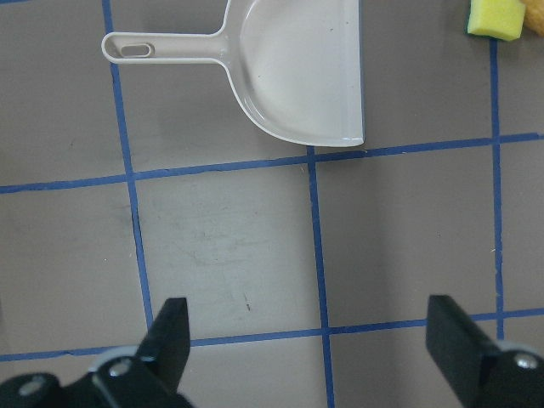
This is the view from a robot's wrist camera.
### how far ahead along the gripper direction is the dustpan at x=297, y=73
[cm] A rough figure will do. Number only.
37

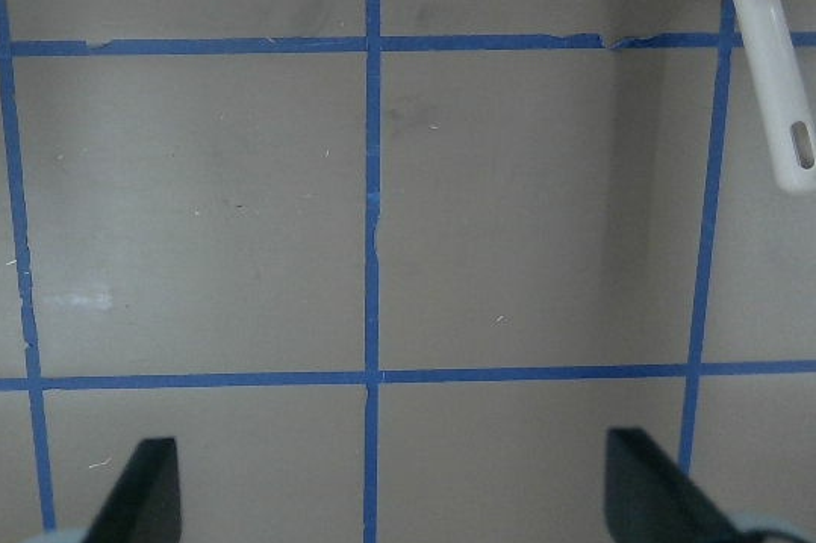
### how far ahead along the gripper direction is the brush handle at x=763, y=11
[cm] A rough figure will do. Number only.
26

